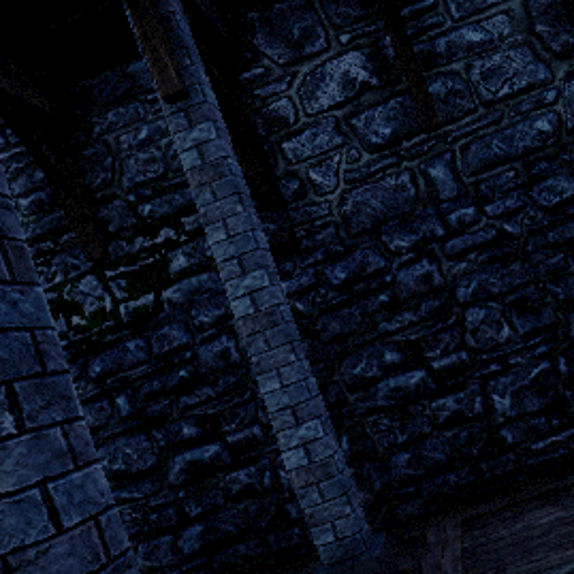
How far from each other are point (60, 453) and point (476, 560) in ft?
12.8

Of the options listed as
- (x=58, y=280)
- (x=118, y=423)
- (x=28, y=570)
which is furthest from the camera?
(x=58, y=280)

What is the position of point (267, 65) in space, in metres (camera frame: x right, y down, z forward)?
(-0.15, -2.52, 8.02)

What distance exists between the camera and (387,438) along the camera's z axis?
6.97 metres

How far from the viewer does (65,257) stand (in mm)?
8666

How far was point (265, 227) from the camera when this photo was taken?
26.4ft

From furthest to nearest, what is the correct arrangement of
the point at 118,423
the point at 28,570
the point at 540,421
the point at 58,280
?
the point at 58,280 > the point at 118,423 > the point at 540,421 > the point at 28,570

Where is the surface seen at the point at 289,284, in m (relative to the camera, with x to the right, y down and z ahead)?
(0.08, -0.01, 7.57)

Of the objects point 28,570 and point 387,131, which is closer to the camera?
point 28,570

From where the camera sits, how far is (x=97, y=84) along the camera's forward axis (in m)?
8.66

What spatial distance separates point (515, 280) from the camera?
6831 mm

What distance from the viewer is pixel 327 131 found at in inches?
307

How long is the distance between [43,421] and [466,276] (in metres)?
5.46

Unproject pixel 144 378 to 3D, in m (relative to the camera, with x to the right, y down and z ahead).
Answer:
(-1.51, 1.04, 7.96)

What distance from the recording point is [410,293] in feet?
23.3

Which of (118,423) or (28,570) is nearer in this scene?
(28,570)

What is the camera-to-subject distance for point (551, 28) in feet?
23.6

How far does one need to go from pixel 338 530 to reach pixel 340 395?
220 centimetres

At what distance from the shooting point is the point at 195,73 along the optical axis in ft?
18.3

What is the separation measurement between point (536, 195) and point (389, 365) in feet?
7.85

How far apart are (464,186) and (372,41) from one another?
194 cm

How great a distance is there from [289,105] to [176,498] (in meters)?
4.52
